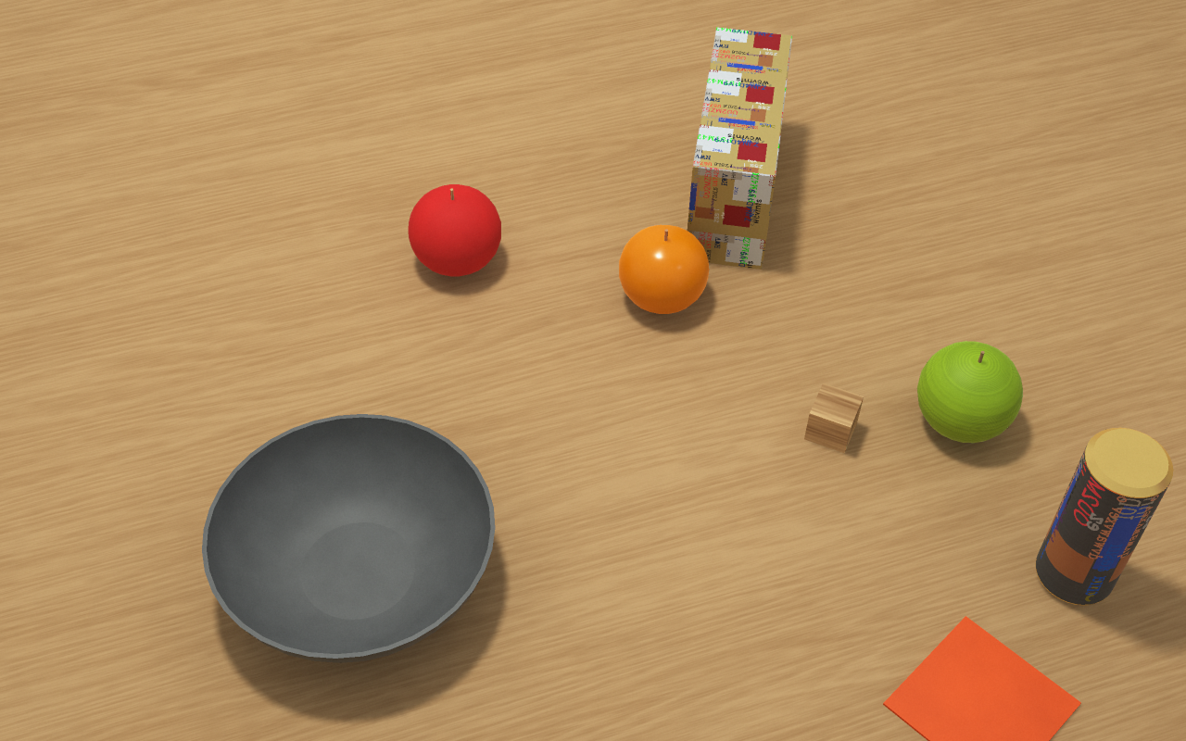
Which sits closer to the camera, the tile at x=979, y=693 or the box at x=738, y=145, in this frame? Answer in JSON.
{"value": "tile"}
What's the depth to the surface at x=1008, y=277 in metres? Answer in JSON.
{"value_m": 1.19}
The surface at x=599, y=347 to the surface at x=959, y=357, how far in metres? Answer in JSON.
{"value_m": 0.27}
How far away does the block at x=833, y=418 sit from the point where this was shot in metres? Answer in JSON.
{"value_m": 1.06}
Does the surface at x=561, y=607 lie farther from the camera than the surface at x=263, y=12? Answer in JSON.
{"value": false}
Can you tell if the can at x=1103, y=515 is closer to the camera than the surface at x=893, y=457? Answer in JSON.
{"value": true}
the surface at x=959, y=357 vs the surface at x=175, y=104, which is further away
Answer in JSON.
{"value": "surface at x=175, y=104"}
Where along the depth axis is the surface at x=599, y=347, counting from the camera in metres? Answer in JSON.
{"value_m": 1.14}
